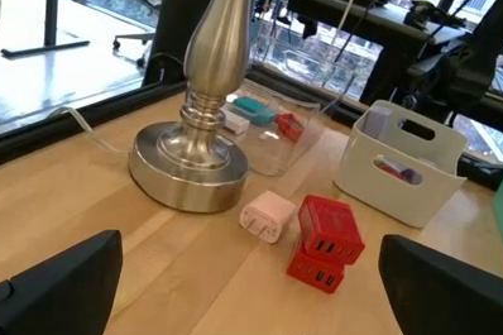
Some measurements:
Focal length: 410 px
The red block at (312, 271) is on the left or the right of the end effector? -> Right.
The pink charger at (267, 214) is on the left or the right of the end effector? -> Right.
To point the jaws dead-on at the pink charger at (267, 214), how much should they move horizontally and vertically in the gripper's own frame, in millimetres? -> 43 mm right, 111 mm down.
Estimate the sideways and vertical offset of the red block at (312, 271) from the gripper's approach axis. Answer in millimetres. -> 78 mm right, 143 mm down.
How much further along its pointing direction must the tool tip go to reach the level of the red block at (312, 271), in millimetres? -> 214 mm.
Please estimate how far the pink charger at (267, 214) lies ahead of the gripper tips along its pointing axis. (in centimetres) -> 26.3 cm.
